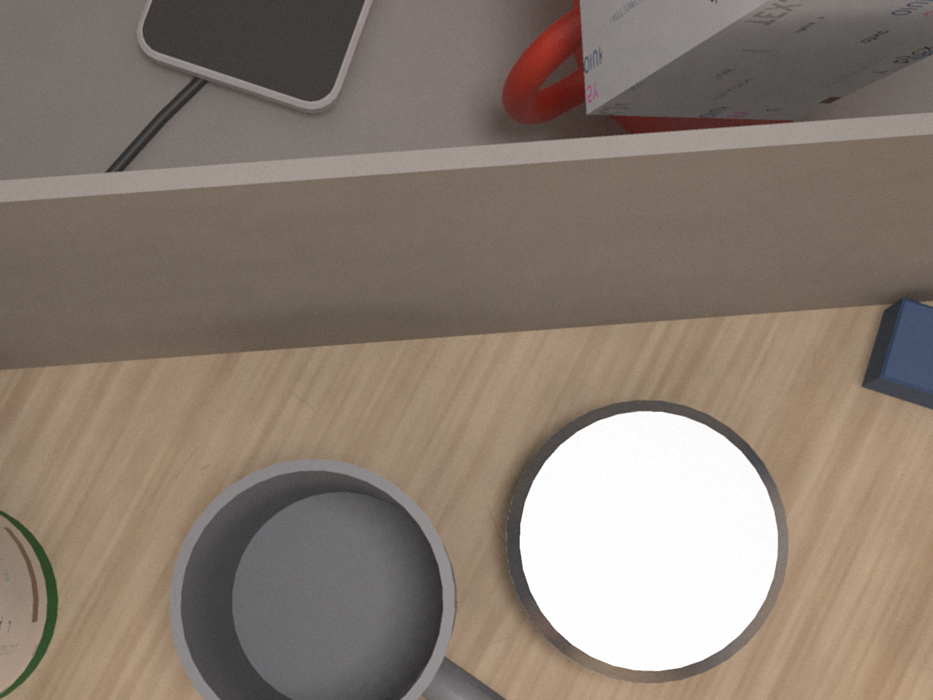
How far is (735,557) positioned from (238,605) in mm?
156

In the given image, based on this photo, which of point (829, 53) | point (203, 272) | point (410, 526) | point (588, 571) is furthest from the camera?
point (410, 526)

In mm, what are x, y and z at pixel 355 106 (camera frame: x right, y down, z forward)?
(-36, -80, 561)

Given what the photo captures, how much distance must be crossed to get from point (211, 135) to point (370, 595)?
15.9cm

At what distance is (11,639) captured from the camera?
1.605ft

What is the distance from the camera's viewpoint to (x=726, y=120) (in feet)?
1.697

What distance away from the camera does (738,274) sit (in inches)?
18.78

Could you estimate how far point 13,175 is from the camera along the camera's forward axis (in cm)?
55.7

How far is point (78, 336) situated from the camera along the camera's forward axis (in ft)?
1.632

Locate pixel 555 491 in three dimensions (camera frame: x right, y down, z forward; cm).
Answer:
(2.7, 4.2, 51.1)

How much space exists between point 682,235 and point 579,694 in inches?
7.19

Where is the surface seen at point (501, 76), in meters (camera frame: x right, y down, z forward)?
(0.012, -0.090, 0.562)

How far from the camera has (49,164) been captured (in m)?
0.558

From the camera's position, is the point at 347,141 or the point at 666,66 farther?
the point at 347,141

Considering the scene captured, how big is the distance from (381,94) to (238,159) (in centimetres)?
5.2

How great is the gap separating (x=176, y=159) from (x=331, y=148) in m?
0.051

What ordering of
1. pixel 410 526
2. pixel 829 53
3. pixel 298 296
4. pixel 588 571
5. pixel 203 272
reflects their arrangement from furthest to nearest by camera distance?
pixel 410 526 → pixel 588 571 → pixel 298 296 → pixel 203 272 → pixel 829 53

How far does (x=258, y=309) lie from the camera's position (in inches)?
18.75

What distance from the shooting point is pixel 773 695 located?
0.536 metres

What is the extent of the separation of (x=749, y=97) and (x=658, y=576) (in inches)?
6.18

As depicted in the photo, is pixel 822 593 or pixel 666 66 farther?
pixel 822 593

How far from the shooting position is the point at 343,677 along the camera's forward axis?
533mm

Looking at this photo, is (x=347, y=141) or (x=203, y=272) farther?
(x=347, y=141)
